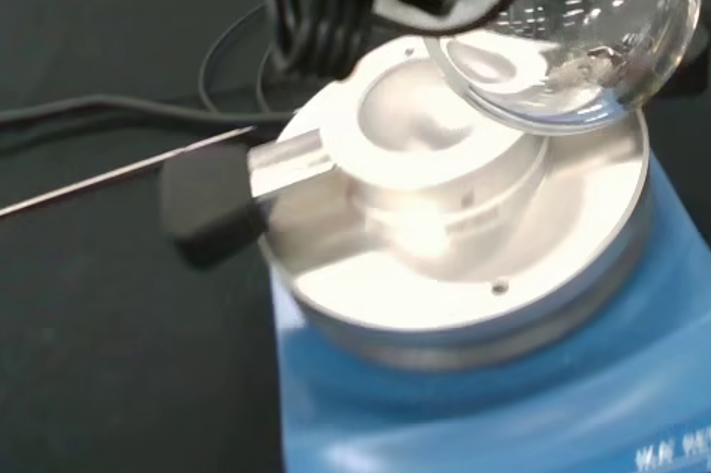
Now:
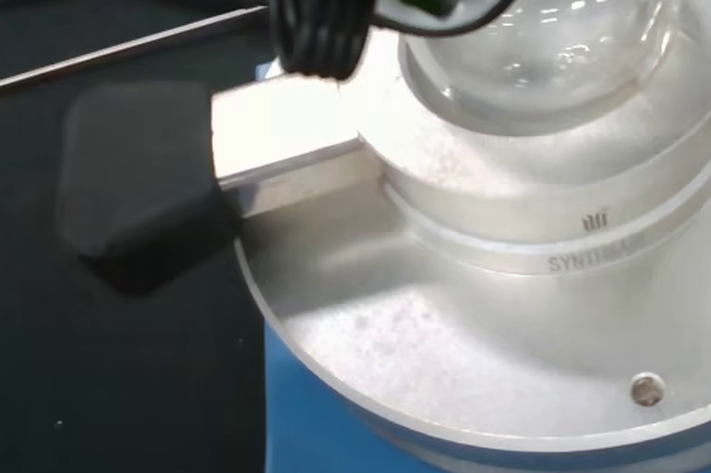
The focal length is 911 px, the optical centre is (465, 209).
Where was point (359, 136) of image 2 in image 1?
[335, 166]
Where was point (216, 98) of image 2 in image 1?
[249, 155]
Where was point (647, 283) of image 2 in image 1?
[500, 237]
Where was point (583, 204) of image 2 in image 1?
[459, 186]
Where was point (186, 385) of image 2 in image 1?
[212, 380]
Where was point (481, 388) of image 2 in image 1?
[410, 298]
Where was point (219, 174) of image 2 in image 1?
[254, 195]
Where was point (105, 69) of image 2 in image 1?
[134, 178]
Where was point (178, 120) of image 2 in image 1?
[227, 166]
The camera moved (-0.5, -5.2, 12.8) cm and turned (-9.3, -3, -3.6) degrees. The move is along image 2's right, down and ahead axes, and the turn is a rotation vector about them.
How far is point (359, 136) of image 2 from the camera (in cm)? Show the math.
Match in image 1: (335, 166)
Lens distortion: small
Without the rotation = (335, 166) rotated by (9.3, 3, 3.6) degrees = (389, 9)
Shift in y = 9 - 136 = -127 px
Pixels from centre = 9 - 209 = -200 px
Depth = (focal length * move down - pixels from centre * move ahead) / shift = (911 * (-5.2) - (-200) * 12.8) / (-127) = (-4737.2 - (-2560)) / (-127) = -2177.2 / (-127) = 17.1 cm
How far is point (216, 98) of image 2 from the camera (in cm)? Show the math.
Match in image 1: (249, 155)
Lens distortion: small
Without the rotation = (249, 155) rotated by (9.3, 3, 3.6) degrees = (303, -7)
Shift in y = -7 - 98 = -105 px
Pixels from centre = -7 - 209 = -216 px
Depth = (focal length * move down - pixels from centre * move ahead) / shift = (911 * (-5.2) - (-216) * 12.8) / (-105) = (-4737.2 - (-2764.8)) / (-105) = -1972.4 / (-105) = 18.8 cm
